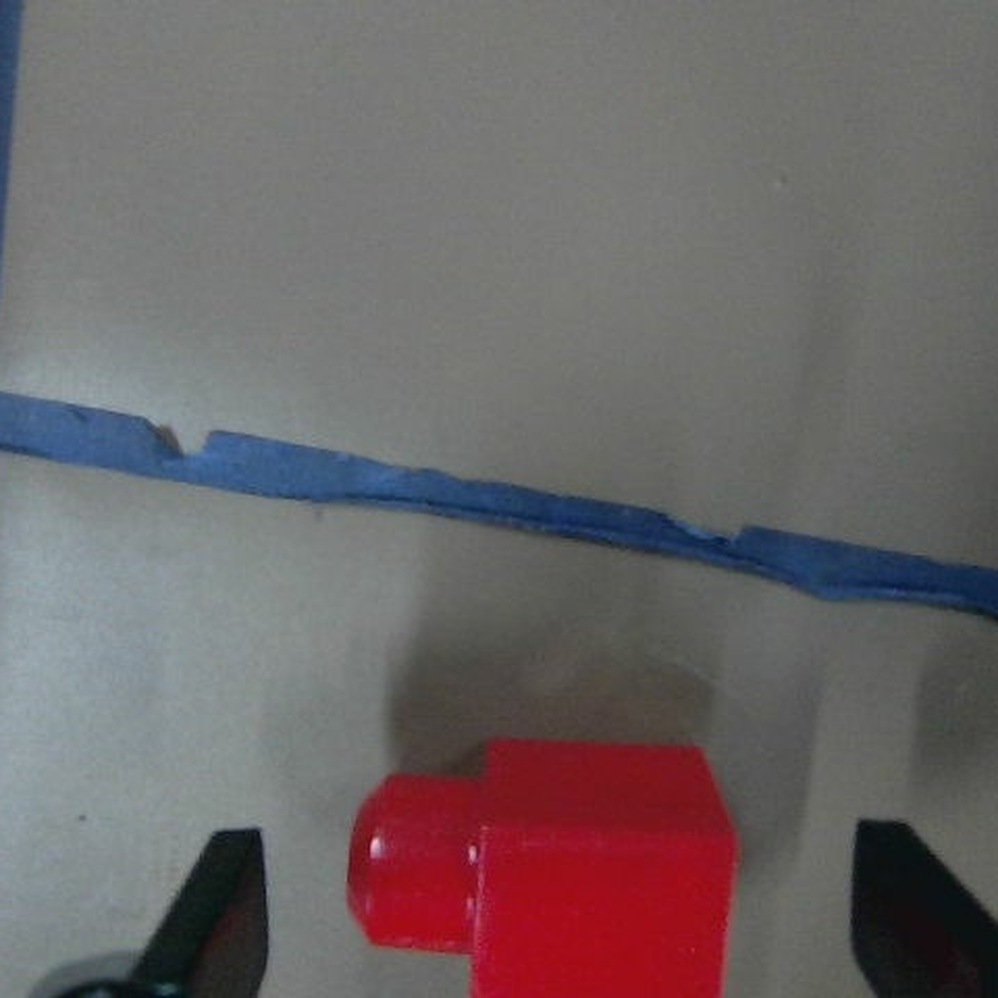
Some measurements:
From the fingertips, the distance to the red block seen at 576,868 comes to 23 millimeters.
